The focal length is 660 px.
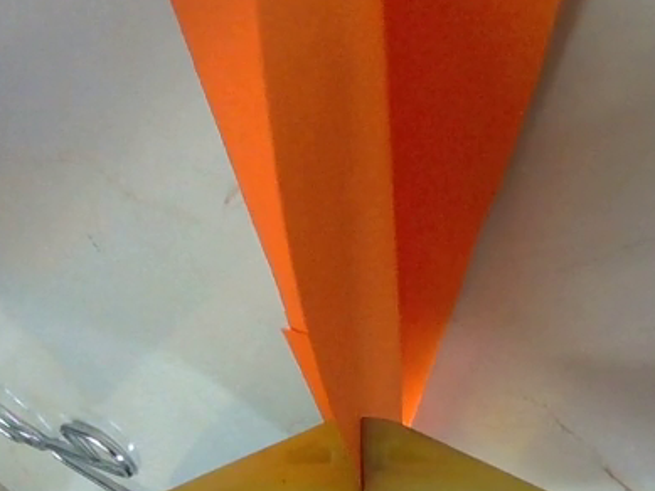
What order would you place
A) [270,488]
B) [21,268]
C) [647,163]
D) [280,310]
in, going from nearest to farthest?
[270,488]
[647,163]
[280,310]
[21,268]

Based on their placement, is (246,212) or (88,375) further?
(88,375)

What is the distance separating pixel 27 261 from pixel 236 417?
10.0cm

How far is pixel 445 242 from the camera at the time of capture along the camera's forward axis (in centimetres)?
12.0

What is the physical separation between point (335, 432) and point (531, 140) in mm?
54

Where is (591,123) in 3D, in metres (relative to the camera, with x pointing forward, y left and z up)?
(0.096, -0.039, 0.018)

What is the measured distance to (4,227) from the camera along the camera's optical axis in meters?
0.249

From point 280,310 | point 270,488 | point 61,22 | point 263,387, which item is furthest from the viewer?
point 263,387

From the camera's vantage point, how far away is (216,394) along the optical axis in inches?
9.34

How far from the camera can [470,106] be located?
9.8 centimetres

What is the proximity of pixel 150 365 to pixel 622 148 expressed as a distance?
0.202 meters

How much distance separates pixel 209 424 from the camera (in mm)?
259

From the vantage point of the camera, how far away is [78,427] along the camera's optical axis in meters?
0.365

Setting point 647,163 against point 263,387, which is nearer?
point 647,163

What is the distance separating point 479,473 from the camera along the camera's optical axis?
0.075 m

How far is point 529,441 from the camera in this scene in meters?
0.153

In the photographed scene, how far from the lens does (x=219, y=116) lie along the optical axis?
0.137 metres

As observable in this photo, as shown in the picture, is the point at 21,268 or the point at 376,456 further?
the point at 21,268

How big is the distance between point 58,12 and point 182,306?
0.094 m

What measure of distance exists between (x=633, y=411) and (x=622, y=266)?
0.120ft

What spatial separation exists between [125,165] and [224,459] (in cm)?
14.8

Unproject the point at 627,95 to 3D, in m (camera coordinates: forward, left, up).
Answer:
(0.090, -0.042, 0.021)

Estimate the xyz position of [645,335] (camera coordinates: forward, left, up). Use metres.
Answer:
(0.115, -0.056, -0.016)
